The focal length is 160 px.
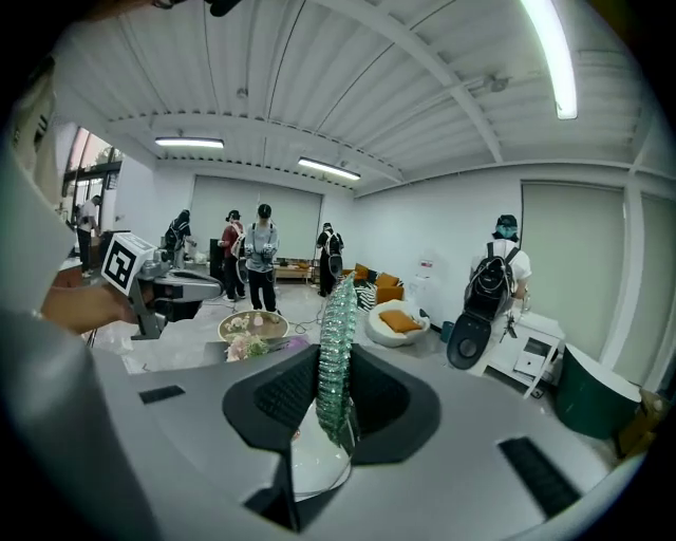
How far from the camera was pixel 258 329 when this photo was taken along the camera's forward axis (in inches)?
48.72

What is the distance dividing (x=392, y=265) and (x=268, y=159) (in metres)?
3.701

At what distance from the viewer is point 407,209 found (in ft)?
10.241

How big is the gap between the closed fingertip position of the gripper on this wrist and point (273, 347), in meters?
0.658

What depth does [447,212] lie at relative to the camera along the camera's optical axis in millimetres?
2354

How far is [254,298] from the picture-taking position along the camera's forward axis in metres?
2.086

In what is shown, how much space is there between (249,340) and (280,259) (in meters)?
4.002

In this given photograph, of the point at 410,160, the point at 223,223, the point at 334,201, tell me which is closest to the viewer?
the point at 410,160

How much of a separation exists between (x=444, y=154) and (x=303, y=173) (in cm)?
329.6

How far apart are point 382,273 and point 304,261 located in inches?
90.87

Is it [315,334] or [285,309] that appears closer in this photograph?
[315,334]

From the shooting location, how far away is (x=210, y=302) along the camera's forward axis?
230.9 centimetres

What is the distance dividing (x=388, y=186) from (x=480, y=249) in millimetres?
2411

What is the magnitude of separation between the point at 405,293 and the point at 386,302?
72.5 cm

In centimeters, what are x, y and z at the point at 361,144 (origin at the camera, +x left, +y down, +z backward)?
(-37.2, -203.0, -221.7)

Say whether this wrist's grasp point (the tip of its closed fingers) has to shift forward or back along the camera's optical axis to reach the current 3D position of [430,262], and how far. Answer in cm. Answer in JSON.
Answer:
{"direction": "forward", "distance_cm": 232.0}

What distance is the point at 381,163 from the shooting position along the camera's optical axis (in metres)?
2.688

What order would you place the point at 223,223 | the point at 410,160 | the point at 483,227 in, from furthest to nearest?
the point at 223,223 > the point at 410,160 > the point at 483,227

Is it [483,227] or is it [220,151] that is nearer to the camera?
[483,227]

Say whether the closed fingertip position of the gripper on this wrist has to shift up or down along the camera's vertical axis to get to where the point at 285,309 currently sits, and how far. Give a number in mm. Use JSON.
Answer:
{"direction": "down", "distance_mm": 692}

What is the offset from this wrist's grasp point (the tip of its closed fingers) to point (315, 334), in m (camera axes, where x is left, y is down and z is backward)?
(0.328, 0.888, -2.018)

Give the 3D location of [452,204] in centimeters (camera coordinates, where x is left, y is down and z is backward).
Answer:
(-192.5, -107.3, -226.0)

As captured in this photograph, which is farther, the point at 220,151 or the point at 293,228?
the point at 293,228

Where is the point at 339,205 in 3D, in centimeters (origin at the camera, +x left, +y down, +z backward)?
(-1.4, -186.8, -459.1)

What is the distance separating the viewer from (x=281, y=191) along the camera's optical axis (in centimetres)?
399.8

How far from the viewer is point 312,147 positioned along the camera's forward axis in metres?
2.185

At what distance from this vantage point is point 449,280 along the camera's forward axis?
2.312 meters
